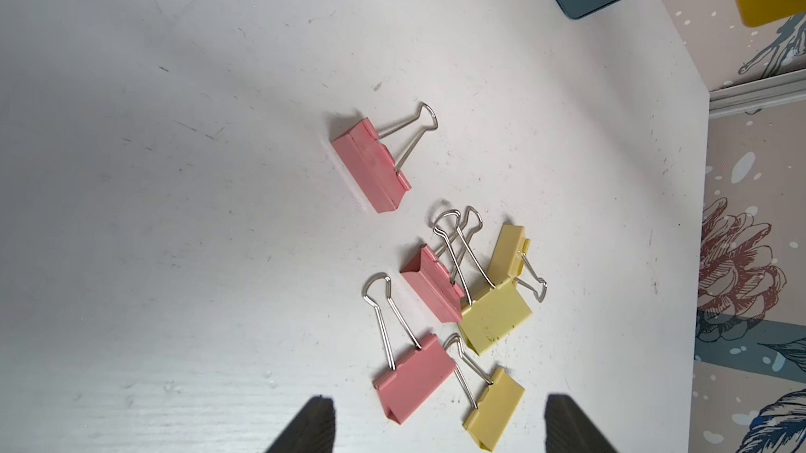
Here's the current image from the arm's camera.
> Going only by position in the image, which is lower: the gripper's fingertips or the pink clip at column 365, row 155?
the gripper's fingertips
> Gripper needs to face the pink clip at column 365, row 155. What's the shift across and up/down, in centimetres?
left: 4, up: 2
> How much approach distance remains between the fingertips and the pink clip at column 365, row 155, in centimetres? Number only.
14
